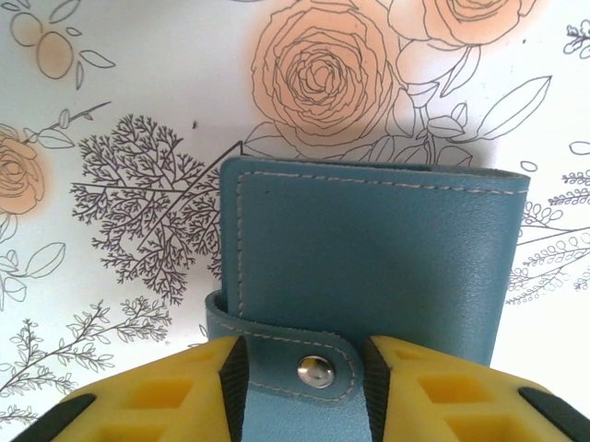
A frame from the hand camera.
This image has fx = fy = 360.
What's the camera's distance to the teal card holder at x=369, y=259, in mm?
83 mm.
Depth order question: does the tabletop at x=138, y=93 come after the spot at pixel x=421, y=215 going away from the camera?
Yes.
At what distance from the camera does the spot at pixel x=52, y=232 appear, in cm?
11.9 cm.
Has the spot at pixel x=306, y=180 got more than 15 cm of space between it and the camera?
No.
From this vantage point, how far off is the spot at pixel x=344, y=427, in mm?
98 mm.
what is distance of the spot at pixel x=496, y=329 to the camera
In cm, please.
8.8 cm.
